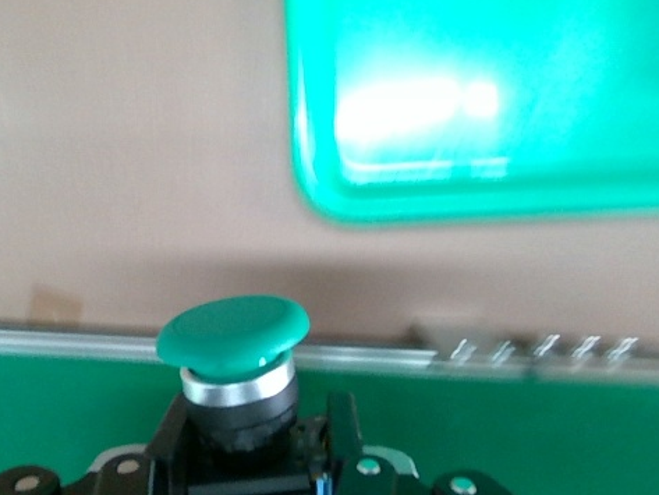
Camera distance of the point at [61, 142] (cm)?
Roughly 27.1 centimetres.

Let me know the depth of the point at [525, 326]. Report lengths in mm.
The depth is 273 millimetres.

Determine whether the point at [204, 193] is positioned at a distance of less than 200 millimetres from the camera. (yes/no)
no

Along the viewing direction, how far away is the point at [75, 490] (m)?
The point at [75, 490] sits about 0.115 metres away.

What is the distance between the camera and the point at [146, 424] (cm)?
The point at [146, 424] sits about 21.0 centimetres away.

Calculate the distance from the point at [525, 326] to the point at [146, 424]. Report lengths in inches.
My estimate is 7.2 inches.

